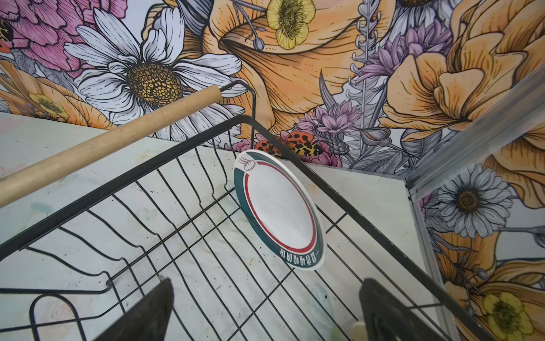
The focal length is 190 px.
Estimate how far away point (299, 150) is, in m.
0.44
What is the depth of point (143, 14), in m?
0.26
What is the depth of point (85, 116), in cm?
43.2
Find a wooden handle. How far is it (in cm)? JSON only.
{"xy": [89, 152], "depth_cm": 18.2}
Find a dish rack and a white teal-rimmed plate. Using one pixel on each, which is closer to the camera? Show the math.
Dish rack: at (95, 252), depth: about 31.8 cm
White teal-rimmed plate: at (279, 209), depth: about 28.5 cm
Depths: 28.5 < 31.8
Answer: white teal-rimmed plate
